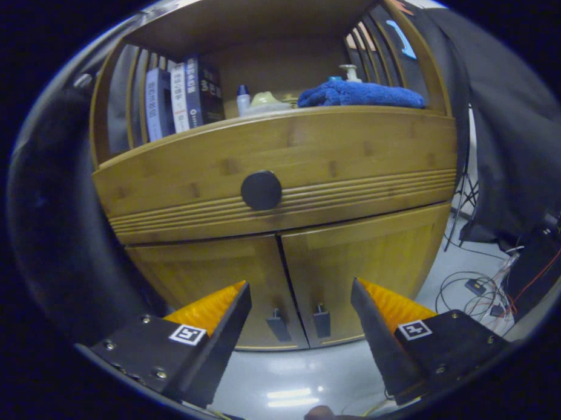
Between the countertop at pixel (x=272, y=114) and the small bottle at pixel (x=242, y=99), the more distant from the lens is the small bottle.
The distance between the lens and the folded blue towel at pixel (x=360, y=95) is 21 cm.
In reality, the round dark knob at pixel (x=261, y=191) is 4 cm wide.
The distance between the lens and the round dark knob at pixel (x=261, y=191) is 19 cm.
